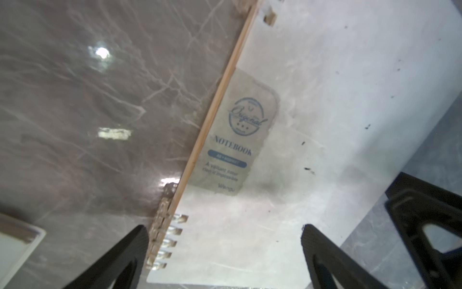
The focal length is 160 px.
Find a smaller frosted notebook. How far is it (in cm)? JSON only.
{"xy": [239, 129], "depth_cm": 9.7}
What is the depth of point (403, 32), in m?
0.093
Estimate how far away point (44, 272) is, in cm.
10.4
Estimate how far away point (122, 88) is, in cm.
7.9
